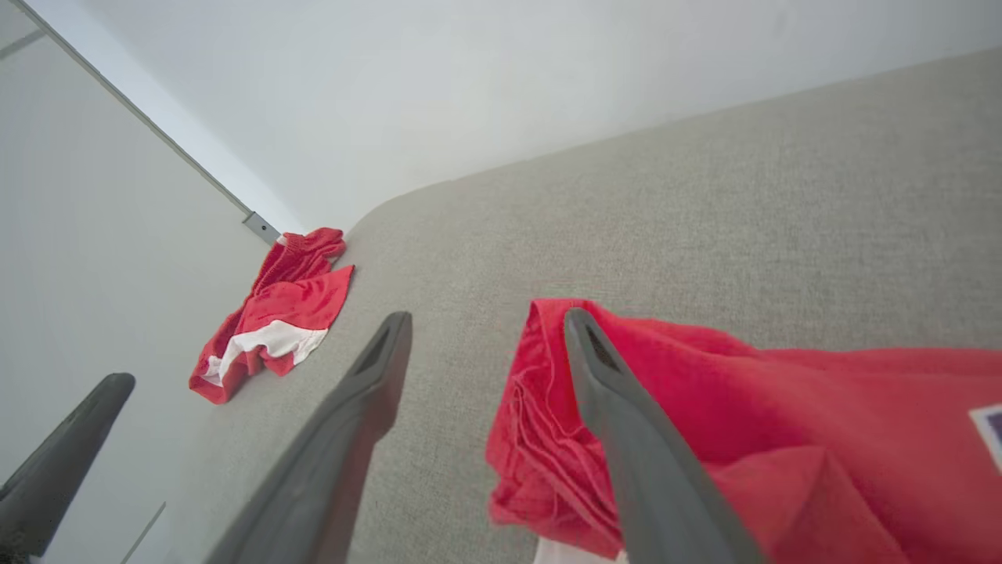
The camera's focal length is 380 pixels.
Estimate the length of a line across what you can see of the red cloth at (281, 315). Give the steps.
Real size ≈ 25.6 cm
Opposite edges: (223, 402), (339, 230)
Apparent size = √((339 - 223)² + (402 - 230)²) = 207 px
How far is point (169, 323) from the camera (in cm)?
91.4
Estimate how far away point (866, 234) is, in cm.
15.8
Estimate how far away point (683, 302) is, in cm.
18.4
